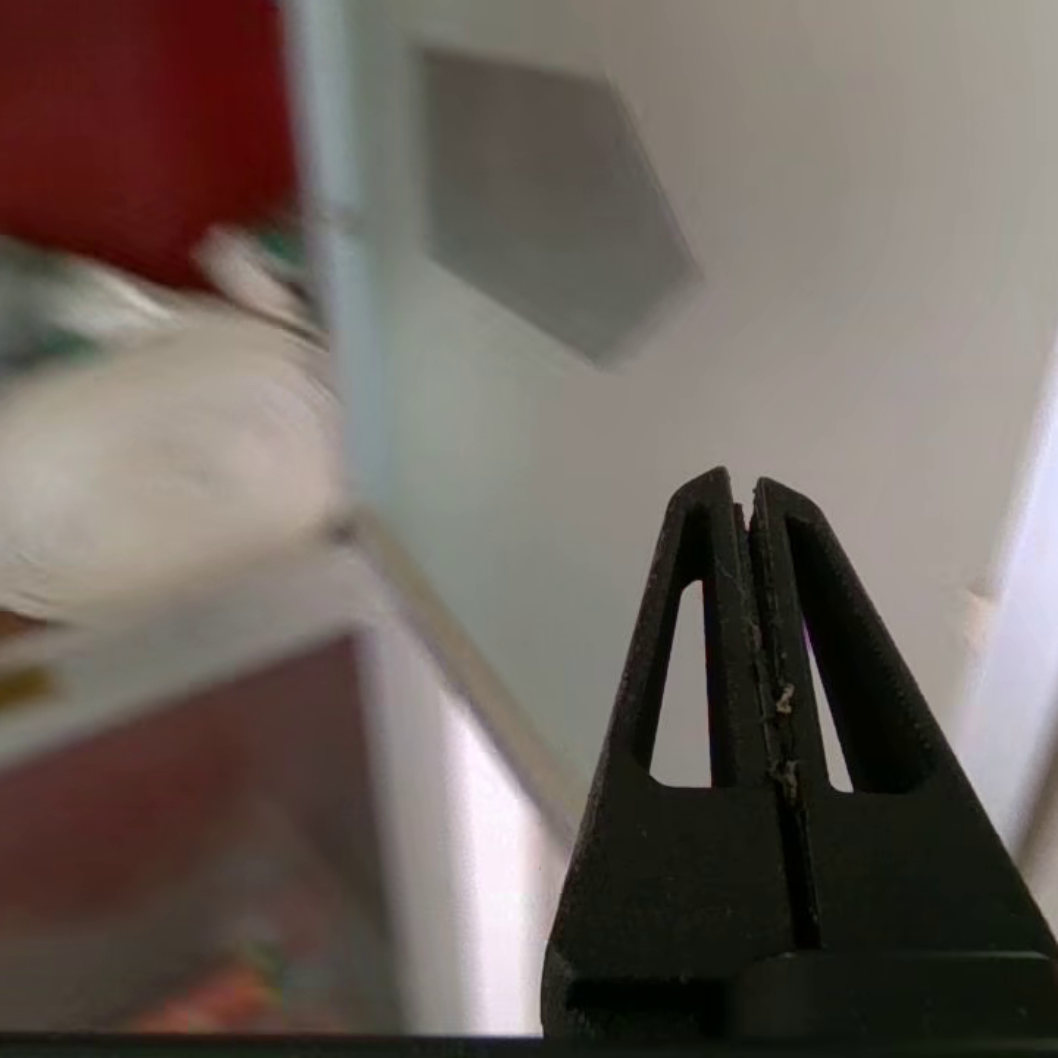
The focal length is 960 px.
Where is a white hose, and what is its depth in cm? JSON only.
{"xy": [132, 468], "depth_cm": 67.0}
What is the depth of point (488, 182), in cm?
49.0
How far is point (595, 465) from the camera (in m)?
0.468
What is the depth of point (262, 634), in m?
0.745
